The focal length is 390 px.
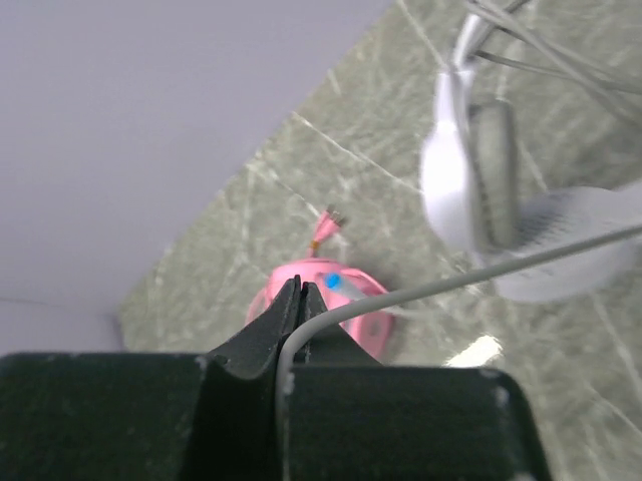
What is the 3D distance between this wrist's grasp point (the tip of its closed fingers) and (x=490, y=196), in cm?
15.4

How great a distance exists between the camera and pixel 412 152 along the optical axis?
52.5 centimetres

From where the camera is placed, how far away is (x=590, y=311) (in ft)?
1.233

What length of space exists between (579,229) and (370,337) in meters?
0.237

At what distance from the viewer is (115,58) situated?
48.9 cm

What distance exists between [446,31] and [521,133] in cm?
20.0

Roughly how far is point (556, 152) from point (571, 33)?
0.151 m

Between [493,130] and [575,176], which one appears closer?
[493,130]

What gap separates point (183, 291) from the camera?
2.304ft

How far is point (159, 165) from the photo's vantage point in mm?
629

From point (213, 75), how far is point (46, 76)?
0.205m

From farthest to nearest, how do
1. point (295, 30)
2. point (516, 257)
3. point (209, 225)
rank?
point (209, 225)
point (295, 30)
point (516, 257)

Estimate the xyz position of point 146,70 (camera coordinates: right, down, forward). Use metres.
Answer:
(-0.230, -0.230, 0.518)

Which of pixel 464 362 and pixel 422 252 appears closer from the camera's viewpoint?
pixel 464 362

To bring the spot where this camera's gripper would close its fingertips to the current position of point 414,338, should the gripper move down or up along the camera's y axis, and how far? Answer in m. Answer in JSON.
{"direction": "down", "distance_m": 0.094}

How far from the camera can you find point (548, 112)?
445 mm

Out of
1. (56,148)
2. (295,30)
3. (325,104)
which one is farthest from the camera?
(325,104)

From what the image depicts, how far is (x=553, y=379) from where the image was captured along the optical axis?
378 mm

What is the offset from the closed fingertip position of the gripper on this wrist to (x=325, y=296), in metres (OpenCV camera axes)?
(0.012, 0.039, 0.274)

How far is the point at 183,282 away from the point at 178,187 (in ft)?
0.555

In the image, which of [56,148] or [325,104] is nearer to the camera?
[56,148]

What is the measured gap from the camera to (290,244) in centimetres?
59.8

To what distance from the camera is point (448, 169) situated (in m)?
0.238

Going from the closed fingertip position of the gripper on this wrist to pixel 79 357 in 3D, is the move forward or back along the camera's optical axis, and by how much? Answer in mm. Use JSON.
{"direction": "back", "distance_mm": 116}

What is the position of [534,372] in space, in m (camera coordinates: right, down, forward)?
(0.214, 0.129, 0.388)

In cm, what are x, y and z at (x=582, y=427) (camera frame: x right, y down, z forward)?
(24.1, 17.0, 35.7)

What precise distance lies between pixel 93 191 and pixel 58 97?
0.514 feet
